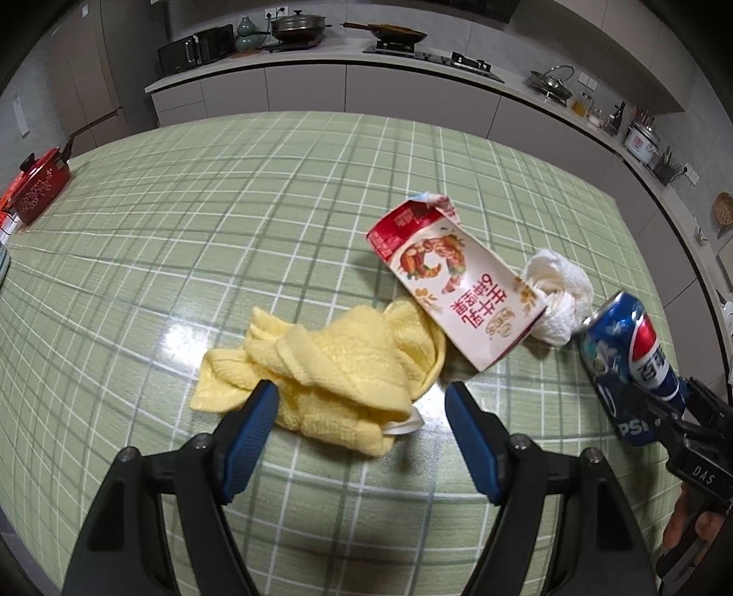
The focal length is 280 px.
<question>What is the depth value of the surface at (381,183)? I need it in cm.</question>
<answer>About 24.6 cm from the camera.</answer>
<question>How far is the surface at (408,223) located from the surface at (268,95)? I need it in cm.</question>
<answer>Just about 159.5 cm.</answer>
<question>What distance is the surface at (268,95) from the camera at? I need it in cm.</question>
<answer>The camera is 115.1 cm from the surface at (268,95).</answer>
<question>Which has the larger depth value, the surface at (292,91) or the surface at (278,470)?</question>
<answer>the surface at (292,91)</answer>
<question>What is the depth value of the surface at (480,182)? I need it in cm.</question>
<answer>26.3 cm.</answer>
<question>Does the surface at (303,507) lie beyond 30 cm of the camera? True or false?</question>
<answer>false</answer>
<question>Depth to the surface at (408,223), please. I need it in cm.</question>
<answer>Roughly 17.1 cm from the viewpoint.</answer>
